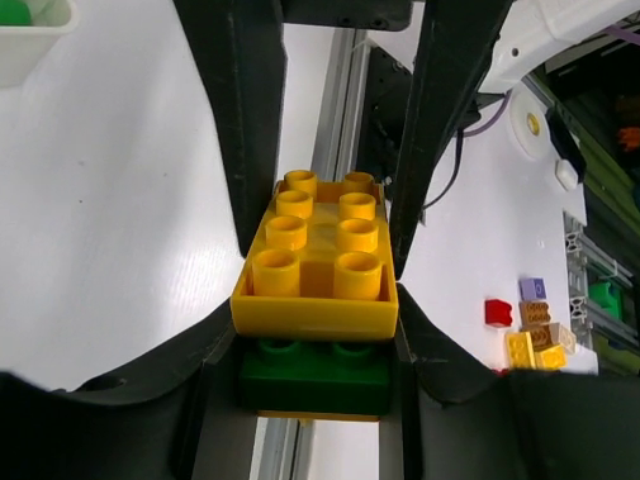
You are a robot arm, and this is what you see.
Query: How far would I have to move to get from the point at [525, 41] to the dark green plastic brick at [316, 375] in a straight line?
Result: 413mm
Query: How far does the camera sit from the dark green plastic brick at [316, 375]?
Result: 104mm
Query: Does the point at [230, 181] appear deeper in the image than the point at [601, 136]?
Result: no
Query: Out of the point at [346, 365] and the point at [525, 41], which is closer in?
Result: the point at [346, 365]
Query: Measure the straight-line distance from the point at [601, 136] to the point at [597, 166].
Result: 367mm
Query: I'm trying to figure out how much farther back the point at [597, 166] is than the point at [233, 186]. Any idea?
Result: 3411mm
